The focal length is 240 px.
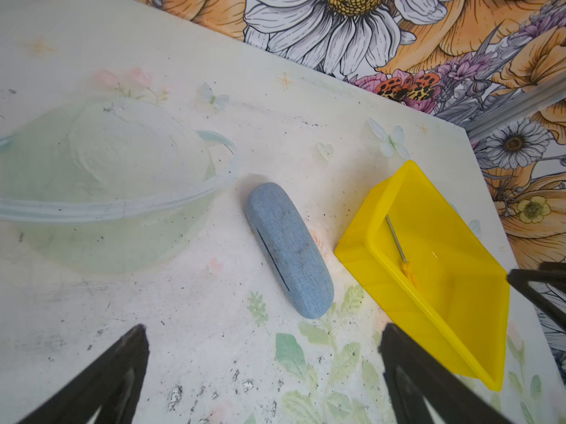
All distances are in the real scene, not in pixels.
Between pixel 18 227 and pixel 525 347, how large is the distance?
0.797 meters

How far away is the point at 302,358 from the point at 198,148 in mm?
270

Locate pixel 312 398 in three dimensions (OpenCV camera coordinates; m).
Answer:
(0.032, 0.195, 0.273)

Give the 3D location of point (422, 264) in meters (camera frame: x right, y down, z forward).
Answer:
(0.238, 0.084, 0.428)

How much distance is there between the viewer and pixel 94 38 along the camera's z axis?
0.278 m

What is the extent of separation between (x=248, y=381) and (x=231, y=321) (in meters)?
0.058

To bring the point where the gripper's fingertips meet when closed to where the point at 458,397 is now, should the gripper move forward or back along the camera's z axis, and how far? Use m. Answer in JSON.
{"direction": "back", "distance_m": 0.029}

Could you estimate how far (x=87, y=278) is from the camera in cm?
20.8

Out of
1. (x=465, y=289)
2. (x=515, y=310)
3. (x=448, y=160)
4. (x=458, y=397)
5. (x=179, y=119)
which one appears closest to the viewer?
(x=458, y=397)

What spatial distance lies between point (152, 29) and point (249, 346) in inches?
16.15

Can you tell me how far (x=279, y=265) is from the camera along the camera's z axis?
27.3 cm

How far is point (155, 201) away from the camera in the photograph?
10.02 inches

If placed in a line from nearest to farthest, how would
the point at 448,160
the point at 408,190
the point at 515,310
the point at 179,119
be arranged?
1. the point at 179,119
2. the point at 408,190
3. the point at 515,310
4. the point at 448,160

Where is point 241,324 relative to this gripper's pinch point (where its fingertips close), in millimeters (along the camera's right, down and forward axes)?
(-39, 66, 165)

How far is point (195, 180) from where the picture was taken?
28.4 cm

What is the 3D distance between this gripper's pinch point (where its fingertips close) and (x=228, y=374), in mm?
186

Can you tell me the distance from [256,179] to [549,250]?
0.734 metres

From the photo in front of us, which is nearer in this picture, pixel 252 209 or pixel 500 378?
pixel 252 209

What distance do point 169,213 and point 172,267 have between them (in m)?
0.056

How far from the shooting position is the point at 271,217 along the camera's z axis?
11.02 inches

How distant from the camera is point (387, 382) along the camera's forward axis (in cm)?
9.9

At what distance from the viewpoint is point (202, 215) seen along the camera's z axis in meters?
0.276

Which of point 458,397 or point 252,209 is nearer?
point 458,397

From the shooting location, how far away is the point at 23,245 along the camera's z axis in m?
0.194

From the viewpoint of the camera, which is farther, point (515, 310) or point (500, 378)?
point (515, 310)

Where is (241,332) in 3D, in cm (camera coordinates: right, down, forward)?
(-4.6, 12.2, 25.8)

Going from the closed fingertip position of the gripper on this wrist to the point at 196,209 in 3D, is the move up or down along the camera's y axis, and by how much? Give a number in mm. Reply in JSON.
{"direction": "up", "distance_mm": 52}
